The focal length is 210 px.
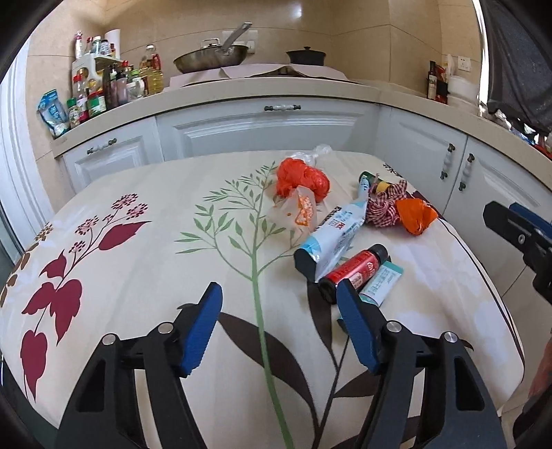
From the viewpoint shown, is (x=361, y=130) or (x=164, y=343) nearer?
(x=164, y=343)

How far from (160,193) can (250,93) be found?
414 millimetres

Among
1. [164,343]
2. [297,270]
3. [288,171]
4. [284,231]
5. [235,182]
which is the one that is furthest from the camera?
[235,182]

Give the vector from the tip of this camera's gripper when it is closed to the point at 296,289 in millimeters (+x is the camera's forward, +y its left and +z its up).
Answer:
(33, -14, -11)

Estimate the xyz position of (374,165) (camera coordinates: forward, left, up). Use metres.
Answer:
(0.378, -0.189, 0.131)

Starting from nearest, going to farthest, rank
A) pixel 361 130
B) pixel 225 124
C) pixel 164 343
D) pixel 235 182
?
pixel 164 343 → pixel 235 182 → pixel 225 124 → pixel 361 130

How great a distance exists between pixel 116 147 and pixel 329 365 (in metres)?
0.721

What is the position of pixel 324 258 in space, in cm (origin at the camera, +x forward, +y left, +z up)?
(16.1, -3.5, -2.1)

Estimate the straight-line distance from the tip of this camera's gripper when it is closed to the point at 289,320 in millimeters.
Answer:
31

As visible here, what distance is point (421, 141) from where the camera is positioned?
1.774ft

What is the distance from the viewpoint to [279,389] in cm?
10.2

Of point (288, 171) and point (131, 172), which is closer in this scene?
point (288, 171)

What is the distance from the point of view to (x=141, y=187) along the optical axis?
33.0 centimetres

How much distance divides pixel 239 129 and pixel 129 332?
2.000ft

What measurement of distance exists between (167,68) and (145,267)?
93.5cm

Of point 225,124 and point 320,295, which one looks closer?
point 320,295

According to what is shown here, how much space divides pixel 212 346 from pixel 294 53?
1035mm

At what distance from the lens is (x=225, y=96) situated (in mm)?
499

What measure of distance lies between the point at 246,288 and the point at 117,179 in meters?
0.456

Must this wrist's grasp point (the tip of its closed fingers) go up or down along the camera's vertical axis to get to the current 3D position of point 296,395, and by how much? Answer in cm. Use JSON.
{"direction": "down", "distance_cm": 6.3}

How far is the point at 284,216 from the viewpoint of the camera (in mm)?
218

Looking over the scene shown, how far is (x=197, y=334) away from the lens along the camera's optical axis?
74mm

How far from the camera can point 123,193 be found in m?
0.317

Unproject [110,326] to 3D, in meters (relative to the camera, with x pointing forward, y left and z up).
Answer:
(0.123, 0.142, -0.080)

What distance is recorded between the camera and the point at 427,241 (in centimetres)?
20.1

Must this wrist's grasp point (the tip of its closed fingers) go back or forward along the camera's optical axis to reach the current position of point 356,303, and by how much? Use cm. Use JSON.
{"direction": "back", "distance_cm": 4.0}

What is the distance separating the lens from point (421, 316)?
13.3 centimetres
